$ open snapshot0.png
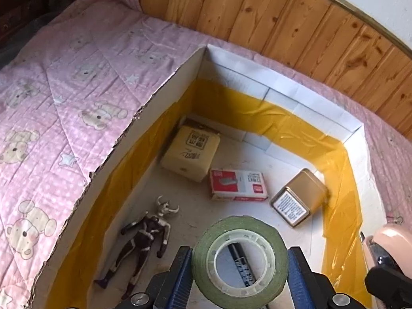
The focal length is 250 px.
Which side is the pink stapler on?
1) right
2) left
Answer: 1) right
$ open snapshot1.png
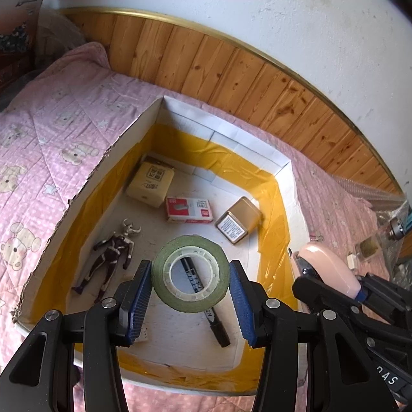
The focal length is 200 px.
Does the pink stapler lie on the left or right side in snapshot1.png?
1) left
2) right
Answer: 2) right
